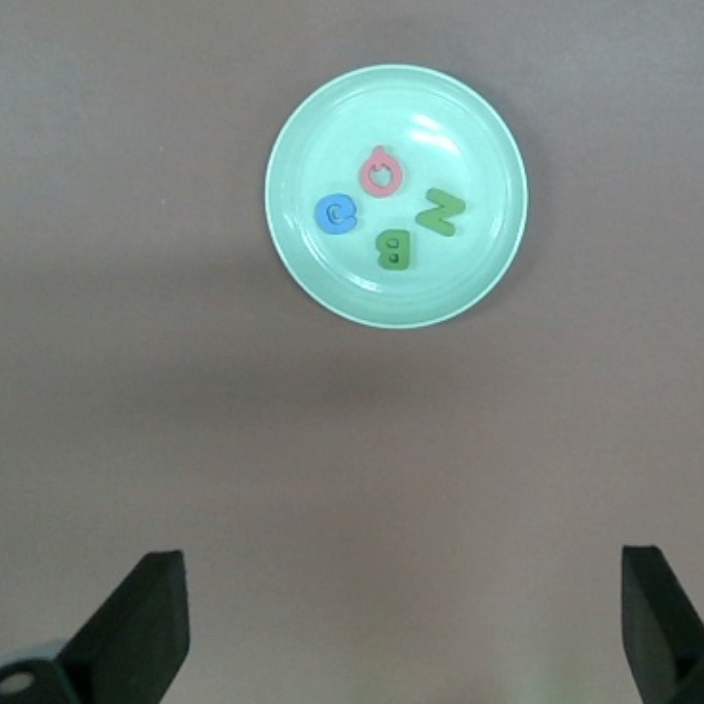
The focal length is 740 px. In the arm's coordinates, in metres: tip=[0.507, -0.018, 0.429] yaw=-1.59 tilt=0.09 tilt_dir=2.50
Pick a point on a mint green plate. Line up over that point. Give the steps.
Mint green plate: pixel (395, 174)
Where the gripper would land: (460, 268)
Offset right in the picture ≈ -0.050 m
Offset up in the picture ≈ 0.073 m
Picture right, in the arm's axes = (cos(yaw), sin(yaw)) = (cos(-1.59), sin(-1.59)) = (-0.019, -1.000)
Picture up, in the arm's axes = (-sin(yaw), cos(yaw)) = (1.000, -0.019)
Move = offset right × picture right + offset up × picture up = -0.050 × (-0.019, -1.000) + 0.073 × (1.000, -0.019) = (0.074, 0.049) m
Target = tip + move = (0.507, -0.018) + (0.074, 0.049) = (0.581, 0.031) m
Length of the move = √(0.074² + 0.049²) = 0.089 m
Lined up before the move (within 0.02 m)? 0.089 ≥ 0.02, so no
